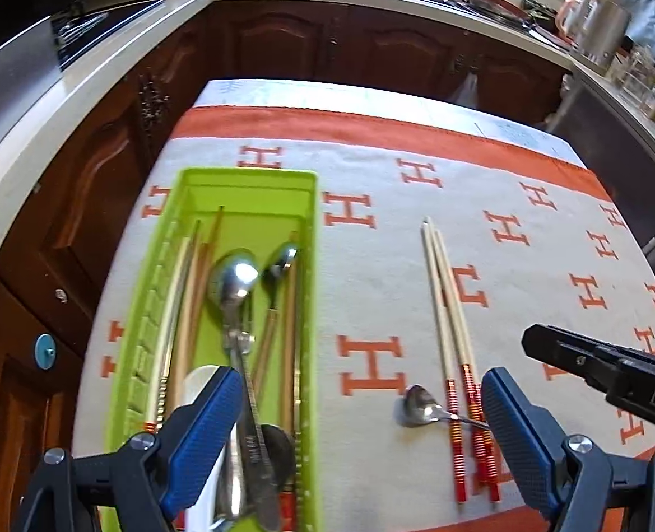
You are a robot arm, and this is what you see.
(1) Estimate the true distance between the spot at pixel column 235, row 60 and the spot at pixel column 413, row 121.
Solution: From the spot at pixel column 235, row 60 to the spot at pixel column 413, row 121 it is 63.1 cm.
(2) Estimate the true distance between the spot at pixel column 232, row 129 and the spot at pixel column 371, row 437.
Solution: From the spot at pixel column 232, row 129 to the spot at pixel column 371, row 437 it is 35.5 cm.
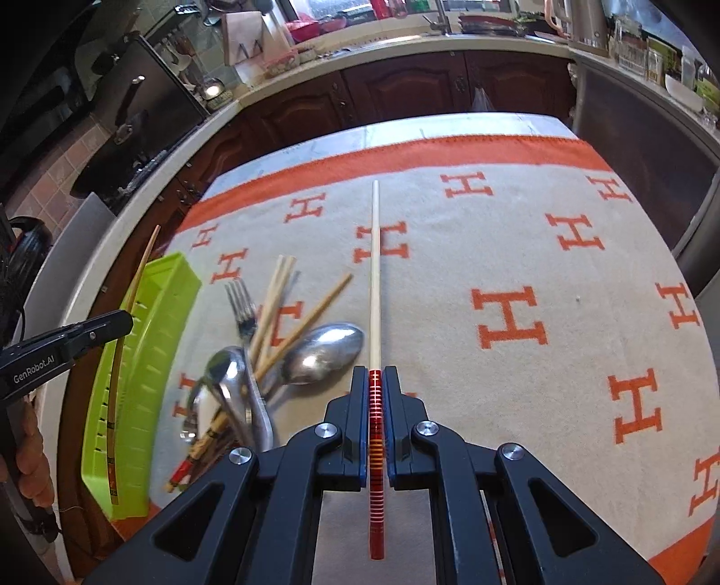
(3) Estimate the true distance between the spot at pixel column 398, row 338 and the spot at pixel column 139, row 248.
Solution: From the spot at pixel column 398, row 338 to the spot at pixel column 139, row 248 it is 54.7 cm.
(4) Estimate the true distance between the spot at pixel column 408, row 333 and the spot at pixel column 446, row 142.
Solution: From the spot at pixel column 408, row 333 to the spot at pixel column 446, row 142 it is 26.3 cm.
